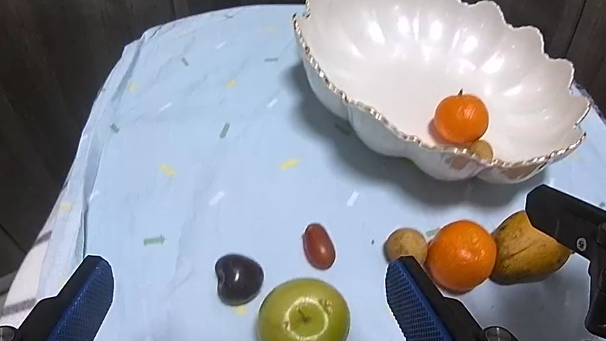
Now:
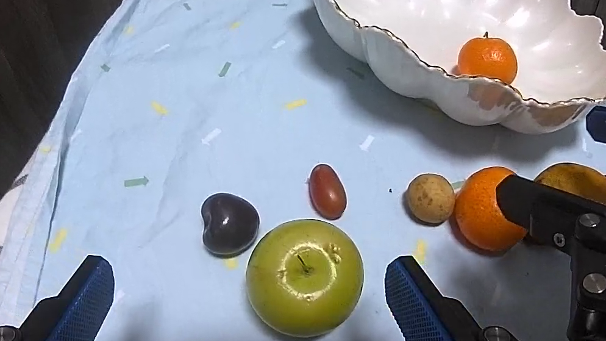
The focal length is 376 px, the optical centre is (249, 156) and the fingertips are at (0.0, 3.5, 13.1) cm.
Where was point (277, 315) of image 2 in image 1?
out of view
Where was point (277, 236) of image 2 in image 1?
[280, 293]
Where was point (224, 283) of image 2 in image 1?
[236, 327]
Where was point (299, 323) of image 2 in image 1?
out of view
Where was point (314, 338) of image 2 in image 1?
out of view
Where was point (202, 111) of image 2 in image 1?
[208, 173]
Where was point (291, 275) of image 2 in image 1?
[294, 324]
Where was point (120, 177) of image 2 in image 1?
[139, 237]
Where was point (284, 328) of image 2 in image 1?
out of view
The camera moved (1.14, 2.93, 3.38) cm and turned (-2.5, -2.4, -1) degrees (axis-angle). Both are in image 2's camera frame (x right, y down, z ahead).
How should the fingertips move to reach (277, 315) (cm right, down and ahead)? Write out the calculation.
Match in image 1: out of view, so can't triangulate
Depth by eye ~ 13.1 cm
Right of the camera ~ 1.0 cm
Down from the camera ~ 5.9 cm
Offset = (right, down, depth) - fingertips = (1.0, 5.9, 13.1) - (0.0, 3.5, 13.1) = (1.0, 2.4, 0.0) cm
Between the fingers? no
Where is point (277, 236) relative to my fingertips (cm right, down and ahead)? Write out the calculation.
Match in image 1: (280, 293)
Lens distortion: too large to triangulate
Depth by eye ~ 14.4 cm
Right of the camera = (x - centre x) * depth / focal length = (277 - 249) * 14.4 / 376 = 1.1 cm
Down from the camera = (y - centre y) * depth / focal length = (236 - 156) * 14.4 / 376 = 3.1 cm
Offset = (right, down, depth) - fingertips = (1.1, 3.1, 14.4) - (0.0, 3.5, 13.1) = (1.1, -0.4, 1.3) cm
Between the fingers? maybe
